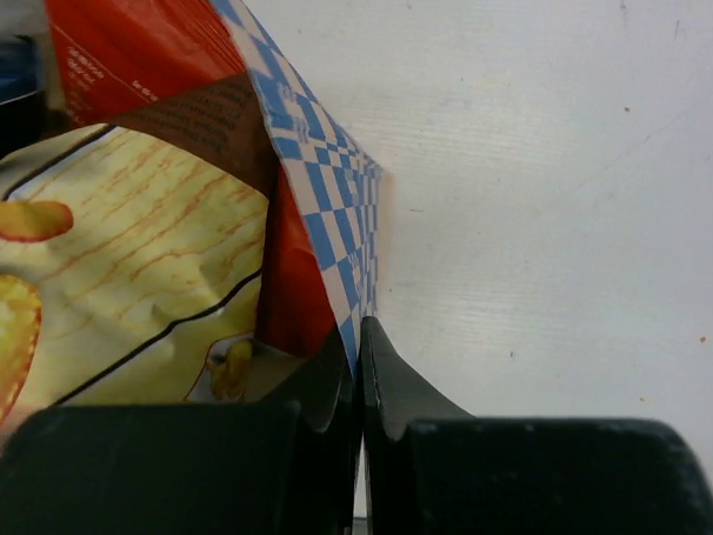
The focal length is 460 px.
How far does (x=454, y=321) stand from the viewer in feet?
1.234

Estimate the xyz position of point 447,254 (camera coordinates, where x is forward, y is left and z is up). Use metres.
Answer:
(0.366, -0.072, 0.010)

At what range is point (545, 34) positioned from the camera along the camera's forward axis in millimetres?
333

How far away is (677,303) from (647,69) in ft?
0.601

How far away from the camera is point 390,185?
355mm

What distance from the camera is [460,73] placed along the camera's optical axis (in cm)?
34.0

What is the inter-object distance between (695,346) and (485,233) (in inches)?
7.91

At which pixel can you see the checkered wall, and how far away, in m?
(319, 194), 0.117 m

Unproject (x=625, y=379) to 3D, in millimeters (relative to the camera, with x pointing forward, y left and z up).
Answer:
(380, -225, -94)

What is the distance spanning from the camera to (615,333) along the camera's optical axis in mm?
372

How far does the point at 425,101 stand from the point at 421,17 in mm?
59

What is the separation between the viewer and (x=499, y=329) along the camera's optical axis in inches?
14.80

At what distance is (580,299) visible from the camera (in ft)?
1.208

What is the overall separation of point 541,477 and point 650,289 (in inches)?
15.83

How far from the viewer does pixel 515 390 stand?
0.386 metres
